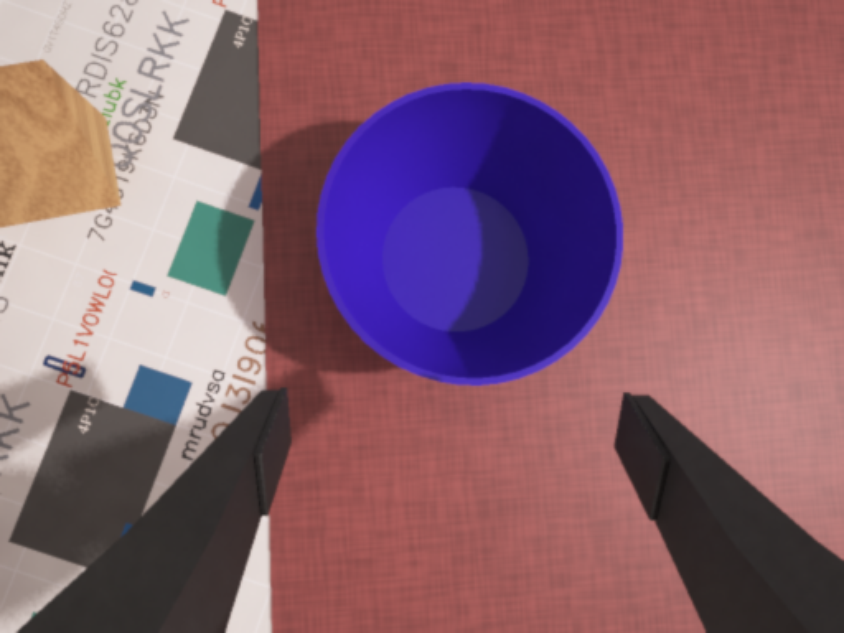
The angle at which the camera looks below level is 83°.
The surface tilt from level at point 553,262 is 62°.
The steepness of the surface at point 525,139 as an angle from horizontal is 72°.
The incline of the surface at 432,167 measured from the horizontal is 61°.
